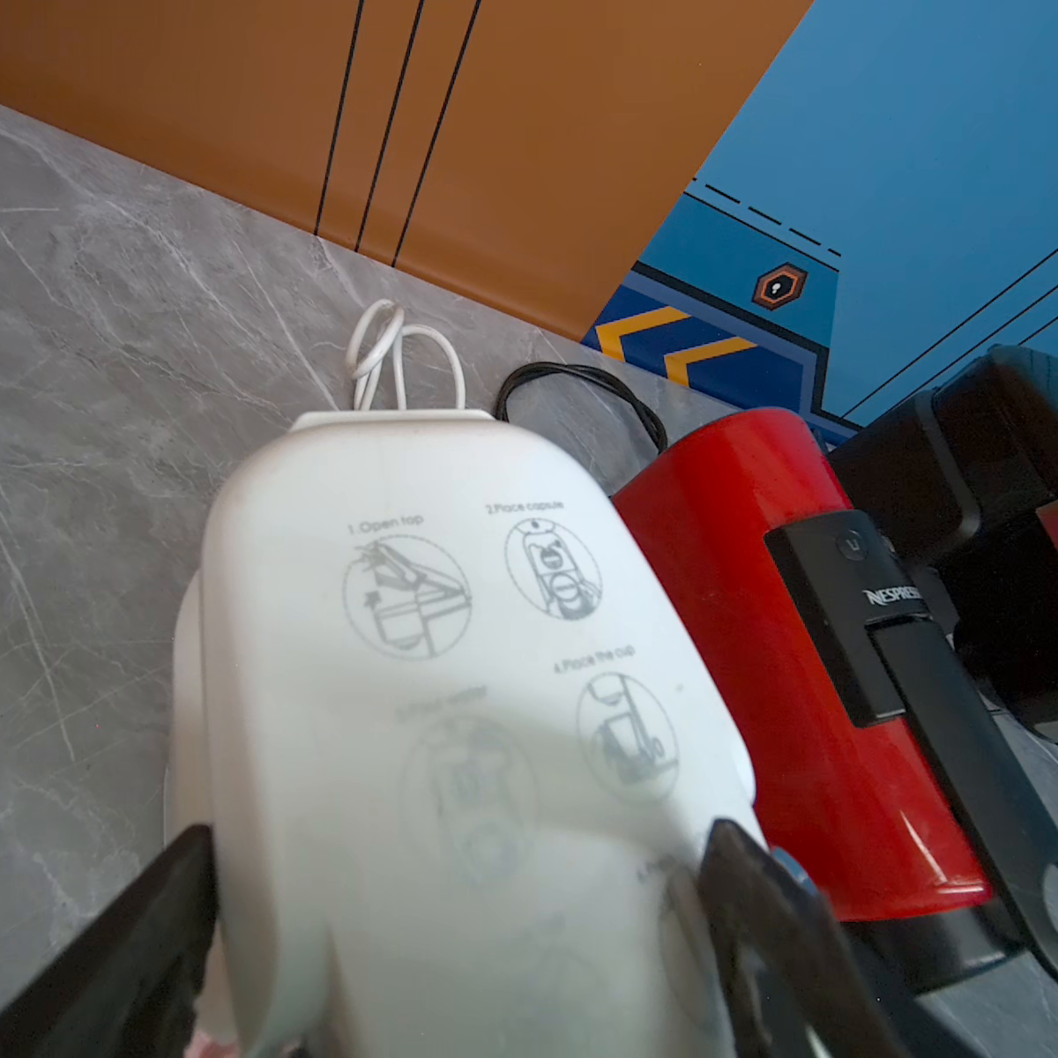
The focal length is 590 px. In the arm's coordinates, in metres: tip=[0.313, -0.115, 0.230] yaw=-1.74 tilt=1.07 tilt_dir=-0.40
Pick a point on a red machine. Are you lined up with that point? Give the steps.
Red machine: at (733, 584)
Spot straight below the gripper: (464, 854)
Error right in the picture ~ 0.142 m
Error up in the picture ~ 0.098 m
Picture right, in the arm's axes = (cos(yaw), sin(yaw)) = (cos(-1.74), sin(-1.74)) = (-0.168, -0.986)
Picture up, in the arm's axes = (-sin(yaw), cos(yaw)) = (0.986, -0.168)
Move = error right * picture right + error up * picture up = 0.142 * (-0.168, -0.986) + 0.098 * (0.986, -0.168) = (0.073, -0.156) m
New position = tip + move = (0.313, -0.115) + (0.073, -0.156) = (0.386, -0.271) m
Length of the move = sqrt(0.073**2 + (-0.156)**2) = 0.172 m
Lined up (within 0.02 m)? 0.172 >= 0.02, so no
